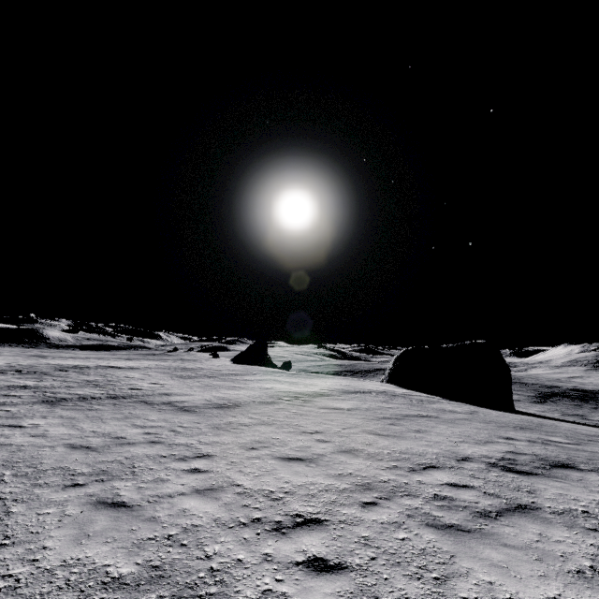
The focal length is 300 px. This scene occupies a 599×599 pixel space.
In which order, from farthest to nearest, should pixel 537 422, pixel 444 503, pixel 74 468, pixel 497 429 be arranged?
1. pixel 537 422
2. pixel 497 429
3. pixel 74 468
4. pixel 444 503

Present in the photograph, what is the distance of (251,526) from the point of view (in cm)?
475

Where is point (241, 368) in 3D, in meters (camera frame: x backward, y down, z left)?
(-41.44, 9.52, 7.96)

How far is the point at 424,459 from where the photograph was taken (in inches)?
321

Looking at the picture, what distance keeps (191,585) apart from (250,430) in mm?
7404

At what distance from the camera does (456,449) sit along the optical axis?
9.16 meters

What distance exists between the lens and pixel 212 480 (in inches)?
254

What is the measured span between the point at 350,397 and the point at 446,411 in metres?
5.73

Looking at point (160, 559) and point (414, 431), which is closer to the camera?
point (160, 559)

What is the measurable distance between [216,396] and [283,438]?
31.8 ft

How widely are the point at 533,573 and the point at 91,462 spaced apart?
28.9 feet

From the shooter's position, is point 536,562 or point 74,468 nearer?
point 536,562

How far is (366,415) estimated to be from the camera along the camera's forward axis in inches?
546

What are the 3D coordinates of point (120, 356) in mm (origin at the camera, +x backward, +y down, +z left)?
(-60594, 11456, 36262)

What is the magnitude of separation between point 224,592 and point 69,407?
47.6ft

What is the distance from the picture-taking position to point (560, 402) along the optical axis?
2157 inches

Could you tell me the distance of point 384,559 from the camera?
4.04 metres

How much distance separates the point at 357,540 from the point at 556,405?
66.6 m

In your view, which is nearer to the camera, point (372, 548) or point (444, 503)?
point (372, 548)

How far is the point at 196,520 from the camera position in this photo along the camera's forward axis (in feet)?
16.0

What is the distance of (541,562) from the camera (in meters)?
4.05

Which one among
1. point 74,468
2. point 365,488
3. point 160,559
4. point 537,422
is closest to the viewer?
point 160,559

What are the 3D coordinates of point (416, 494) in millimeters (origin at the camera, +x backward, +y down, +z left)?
(-6027, 3927, -2364)
